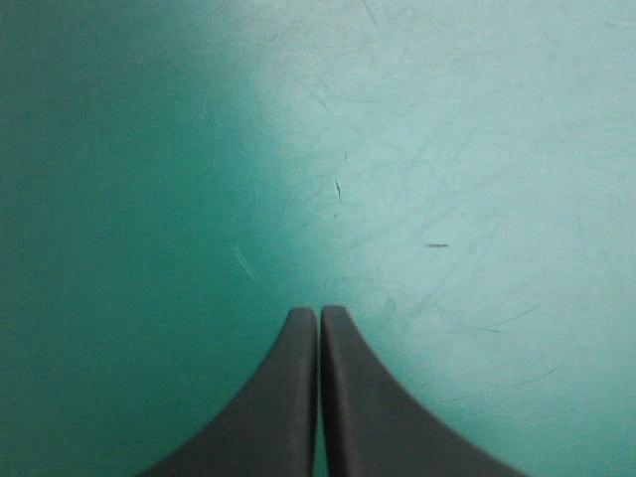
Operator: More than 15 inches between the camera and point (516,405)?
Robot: No
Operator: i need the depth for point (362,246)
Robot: The distance between the lens and point (362,246) is 207 millimetres.
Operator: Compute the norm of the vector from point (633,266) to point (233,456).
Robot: The vector from point (633,266) to point (233,456) has a length of 190 millimetres.
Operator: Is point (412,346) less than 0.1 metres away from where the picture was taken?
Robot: No
